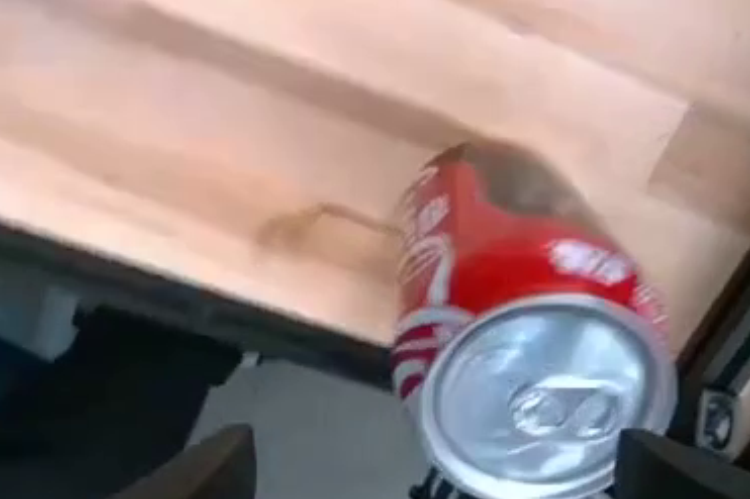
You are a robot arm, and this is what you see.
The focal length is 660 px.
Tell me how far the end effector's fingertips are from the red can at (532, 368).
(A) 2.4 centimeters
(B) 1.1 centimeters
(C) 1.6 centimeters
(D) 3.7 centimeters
(D)
